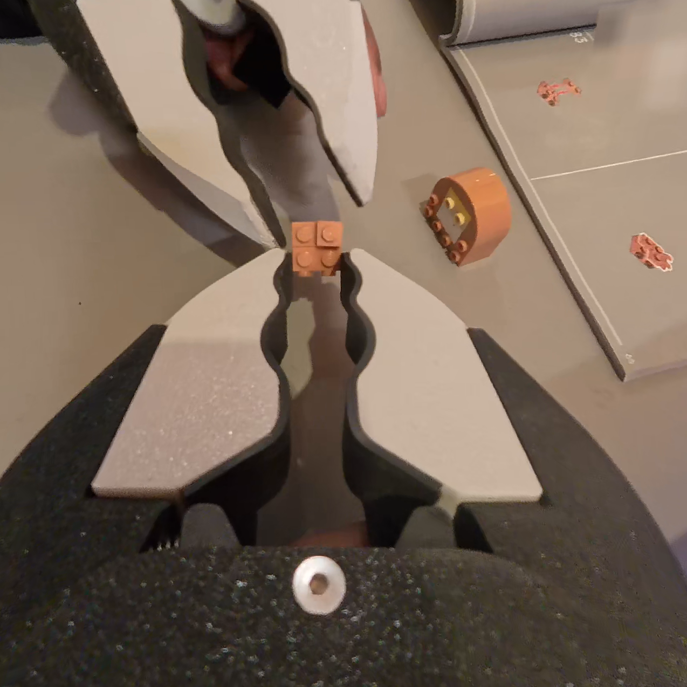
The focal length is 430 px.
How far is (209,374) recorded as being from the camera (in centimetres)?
8.3

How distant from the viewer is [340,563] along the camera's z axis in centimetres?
5.6

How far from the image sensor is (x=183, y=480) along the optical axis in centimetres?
6.6

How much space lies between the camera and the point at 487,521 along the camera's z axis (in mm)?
65

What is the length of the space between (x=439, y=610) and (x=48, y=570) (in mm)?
47

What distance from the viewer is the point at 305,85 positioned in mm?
115

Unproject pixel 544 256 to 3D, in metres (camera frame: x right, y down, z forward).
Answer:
(0.087, -0.039, 0.192)

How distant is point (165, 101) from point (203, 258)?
0.07 metres

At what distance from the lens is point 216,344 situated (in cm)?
8.9

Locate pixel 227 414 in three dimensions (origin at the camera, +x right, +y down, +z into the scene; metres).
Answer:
(-0.020, 0.012, 0.076)

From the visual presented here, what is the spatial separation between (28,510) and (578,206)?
0.724 ft

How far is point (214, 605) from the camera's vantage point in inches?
2.02

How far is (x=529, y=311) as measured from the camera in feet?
0.60

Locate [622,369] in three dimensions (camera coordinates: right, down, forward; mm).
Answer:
(105, 8, 175)

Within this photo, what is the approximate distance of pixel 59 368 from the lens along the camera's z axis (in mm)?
156

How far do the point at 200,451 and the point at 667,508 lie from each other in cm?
16.7

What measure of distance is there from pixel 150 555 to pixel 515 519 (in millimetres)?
48
